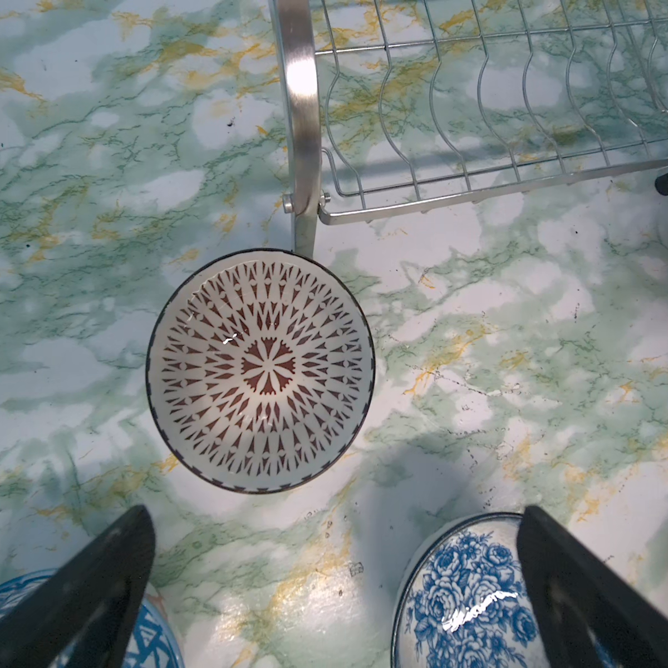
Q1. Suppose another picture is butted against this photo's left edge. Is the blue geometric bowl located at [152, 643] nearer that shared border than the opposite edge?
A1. Yes.

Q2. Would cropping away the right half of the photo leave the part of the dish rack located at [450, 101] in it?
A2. No.

